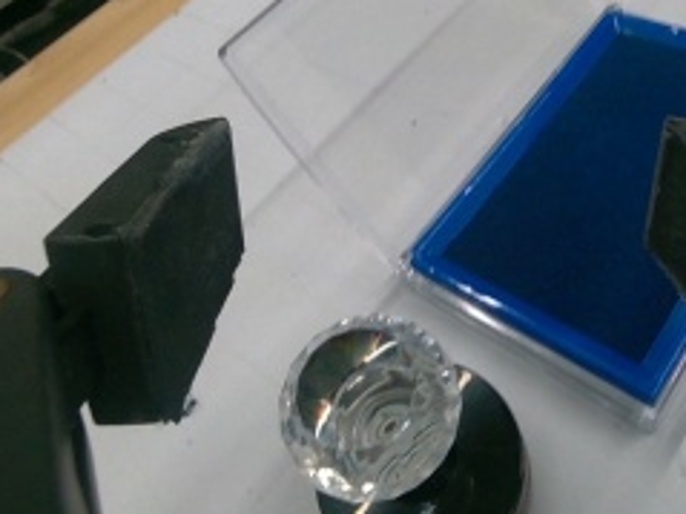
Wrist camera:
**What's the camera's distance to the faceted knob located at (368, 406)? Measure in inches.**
4.4 inches or so.

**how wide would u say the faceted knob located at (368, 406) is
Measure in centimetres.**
That'd be about 3.2 centimetres.

